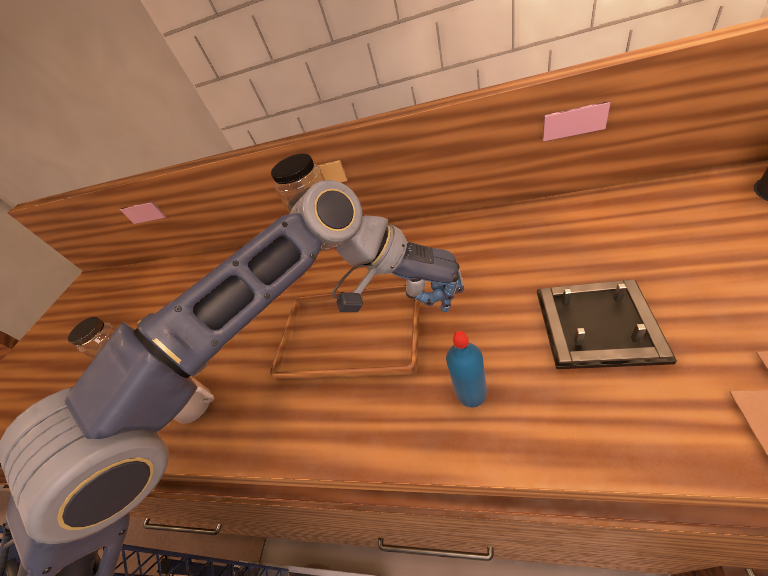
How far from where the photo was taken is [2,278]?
2.784m

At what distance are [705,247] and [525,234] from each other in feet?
1.116

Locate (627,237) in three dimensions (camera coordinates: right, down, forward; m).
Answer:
(0.537, -0.111, 0.763)

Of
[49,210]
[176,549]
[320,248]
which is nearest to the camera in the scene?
[320,248]

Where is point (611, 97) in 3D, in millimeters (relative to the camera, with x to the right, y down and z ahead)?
(481, -403, 731)

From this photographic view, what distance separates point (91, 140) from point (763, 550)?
11.574 ft

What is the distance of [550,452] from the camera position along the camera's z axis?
1.755 feet

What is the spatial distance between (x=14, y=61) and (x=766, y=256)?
3.407 meters

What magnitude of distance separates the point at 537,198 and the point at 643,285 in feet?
1.168

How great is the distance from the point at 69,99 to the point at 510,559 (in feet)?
11.046

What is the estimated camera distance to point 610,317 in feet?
2.098

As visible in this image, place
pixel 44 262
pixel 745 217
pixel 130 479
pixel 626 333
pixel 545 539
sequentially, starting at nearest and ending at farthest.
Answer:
pixel 130 479, pixel 626 333, pixel 745 217, pixel 545 539, pixel 44 262

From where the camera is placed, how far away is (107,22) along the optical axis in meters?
1.817

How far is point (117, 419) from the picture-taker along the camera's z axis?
0.921 feet

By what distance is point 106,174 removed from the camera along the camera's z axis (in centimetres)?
254.7

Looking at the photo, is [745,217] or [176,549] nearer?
[745,217]

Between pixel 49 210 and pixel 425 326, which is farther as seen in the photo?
pixel 49 210

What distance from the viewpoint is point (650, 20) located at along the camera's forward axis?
125.2cm

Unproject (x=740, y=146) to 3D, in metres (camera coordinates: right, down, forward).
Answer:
(0.806, -0.320, 0.782)

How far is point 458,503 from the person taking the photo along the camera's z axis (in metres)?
0.590

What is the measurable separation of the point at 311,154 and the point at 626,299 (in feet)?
2.560

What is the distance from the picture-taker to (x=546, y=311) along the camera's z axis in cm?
67.5

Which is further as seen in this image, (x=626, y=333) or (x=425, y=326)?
(x=425, y=326)
